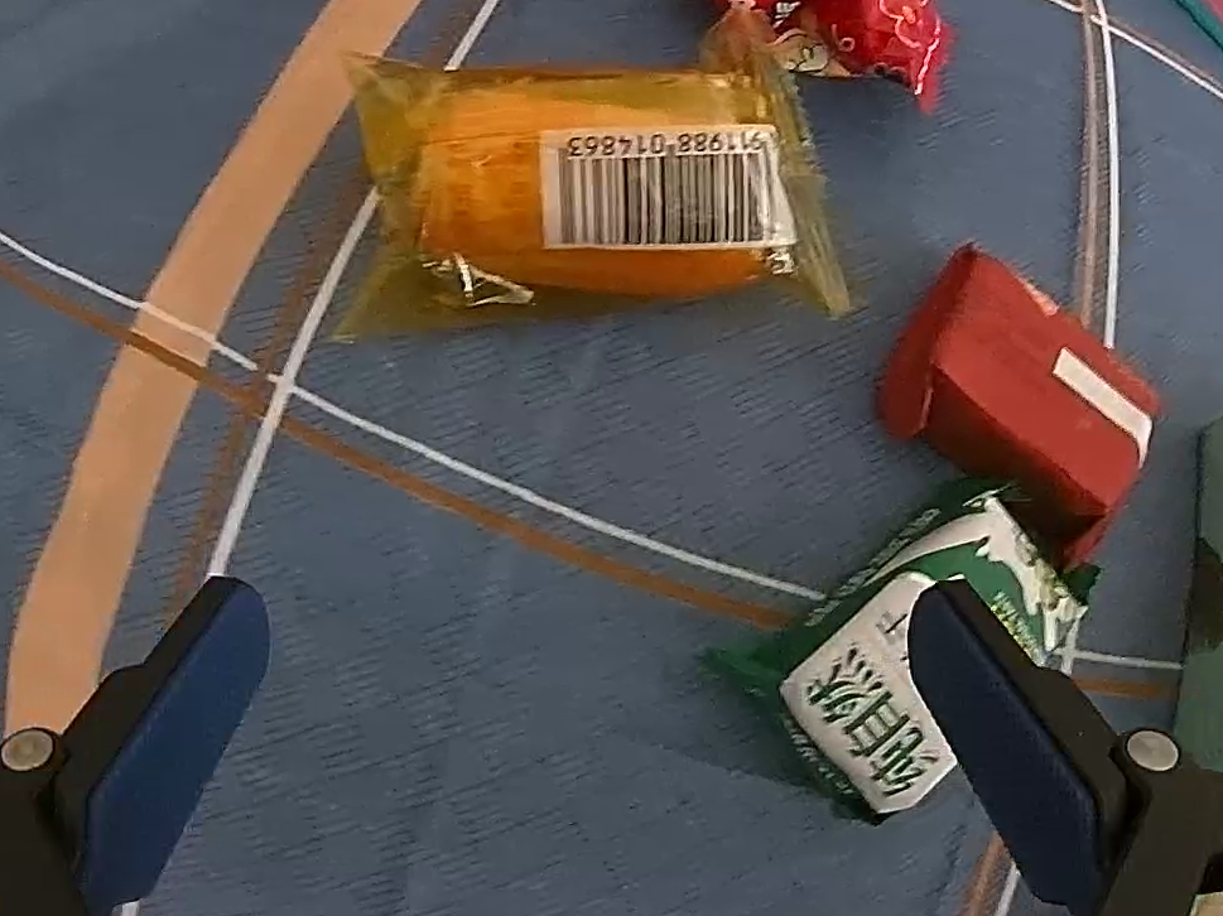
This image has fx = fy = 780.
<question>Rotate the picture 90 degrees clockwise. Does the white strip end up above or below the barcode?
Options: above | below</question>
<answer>below</answer>
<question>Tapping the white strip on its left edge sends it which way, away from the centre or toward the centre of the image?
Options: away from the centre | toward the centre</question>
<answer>away from the centre</answer>
